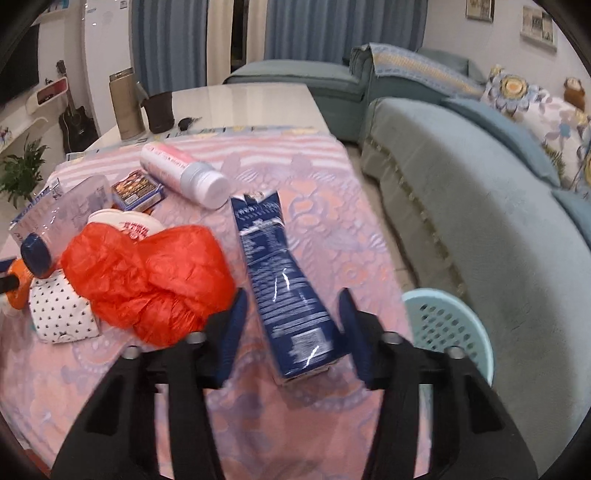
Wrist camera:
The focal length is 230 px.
Pick the nearer of pixel (252,233) and pixel (258,275). Use a full sentence.

Looking at pixel (252,233) and pixel (258,275), what sits nearer the lens is pixel (258,275).

By how much does the camera's distance to pixel (337,51) exceed its distance to pixel (249,264)? Use a full sentence.

How much farther pixel (337,51) is than pixel (249,264) from the camera: 1385 mm.

Need the closer of pixel (447,79) and pixel (204,284) to the camera. Use a full sentence.

Pixel (447,79) and pixel (204,284) differ in depth, and the closer of them is pixel (204,284).

Compute the depth of pixel (114,198) in camera coordinates. Use a full sentence.

Seen from the camera, pixel (114,198) lies at a depth of 225 mm.

So how far is pixel (252,233) from pixel (204,284)? Use a full sentence.

Going straight from pixel (252,233) to pixel (204,284) covers 44 mm.

Compute the norm of the vector from pixel (249,264) to pixel (258,275). Use a full sentence.

From pixel (249,264) to pixel (258,275) it is 9 mm.

dist pixel (114,198) to pixel (337,51)? Use a full sentence.

The estimated distance from pixel (337,51) to pixel (114,198) is 2180 mm.

